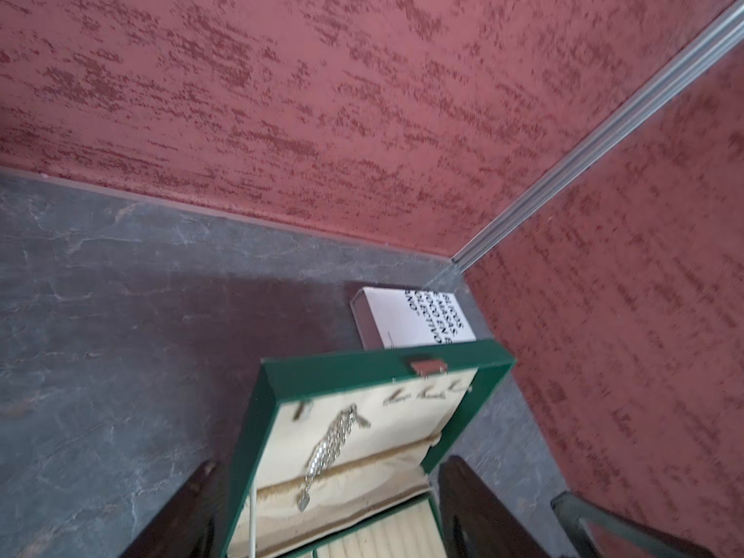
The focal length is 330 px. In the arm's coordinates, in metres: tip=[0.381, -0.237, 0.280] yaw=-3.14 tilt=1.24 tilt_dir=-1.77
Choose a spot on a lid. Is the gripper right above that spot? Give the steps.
Lid: pixel (405, 397)
Where the gripper would land: (169, 549)
Offset right in the image ~ 0.133 m
Offset up in the image ~ 0.092 m
Image right, in the arm's axes = (cos(yaw), sin(yaw)) = (cos(-3.14), sin(-3.14)) = (-1.000, -0.002)
Image up, in the arm's axes = (-sin(yaw), cos(yaw)) = (0.002, -1.000)
Move = offset right * image right + offset up * image up = 0.133 * (-1.000, -0.002) + 0.092 * (0.002, -1.000) = (-0.133, -0.092) m
New position = tip + move = (0.381, -0.237) + (-0.133, -0.092) = (0.248, -0.329) m
Length of the move = sqrt((-0.133)**2 + (-0.092)**2) = 0.162 m
Lined up (within 0.02 m)? 0.162 >= 0.02, so no
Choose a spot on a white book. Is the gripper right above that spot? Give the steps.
White book: pixel (402, 318)
Where the gripper would land: (169, 549)
Offset right in the image ~ 0.251 m
Offset up in the image ~ 0.279 m
Image right, in the arm's axes = (cos(yaw), sin(yaw)) = (cos(-3.14), sin(-3.14)) = (-1.000, -0.002)
Image up, in the arm's axes = (-sin(yaw), cos(yaw)) = (0.002, -1.000)
Move = offset right * image right + offset up * image up = 0.251 * (-1.000, -0.002) + 0.279 * (0.002, -1.000) = (-0.250, -0.280) m
New position = tip + move = (0.381, -0.237) + (-0.250, -0.280) = (0.131, -0.517) m
Length of the move = sqrt((-0.250)**2 + (-0.280)**2) = 0.375 m
Lined up (within 0.02 m)? 0.375 >= 0.02, so no
